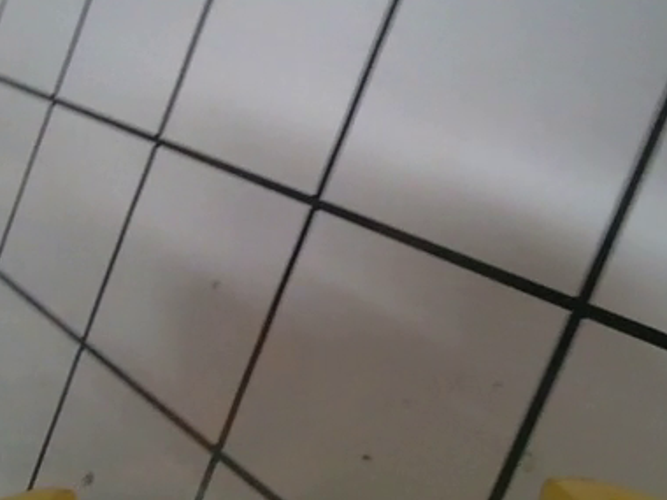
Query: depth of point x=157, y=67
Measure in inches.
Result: 12.6
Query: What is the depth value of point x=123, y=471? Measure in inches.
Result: 11.2
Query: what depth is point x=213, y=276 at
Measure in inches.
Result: 10.8
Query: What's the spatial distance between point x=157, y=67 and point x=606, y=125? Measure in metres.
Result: 0.207
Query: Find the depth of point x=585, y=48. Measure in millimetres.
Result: 204
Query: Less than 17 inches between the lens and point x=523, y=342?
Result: yes
